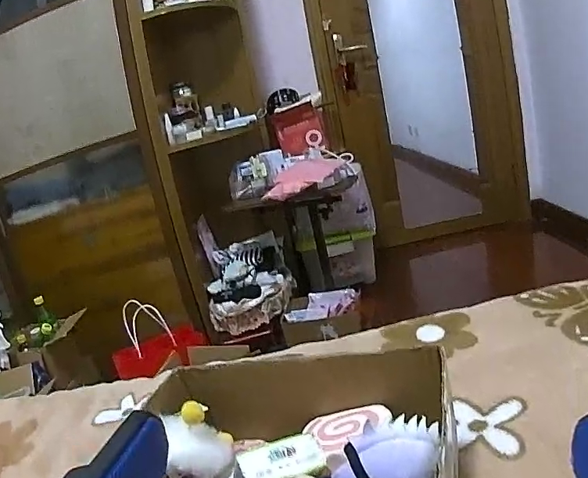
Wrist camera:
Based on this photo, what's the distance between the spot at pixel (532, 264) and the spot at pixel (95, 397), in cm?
Around 170.3 cm.
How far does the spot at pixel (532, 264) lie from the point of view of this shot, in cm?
178.0 cm, roughly.
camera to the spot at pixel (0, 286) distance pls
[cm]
164.6 cm from the camera.
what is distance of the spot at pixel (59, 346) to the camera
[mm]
I'd say 1268 mm.
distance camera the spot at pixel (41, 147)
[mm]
Approximately 1447 mm.
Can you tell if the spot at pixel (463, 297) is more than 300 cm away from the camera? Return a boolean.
False
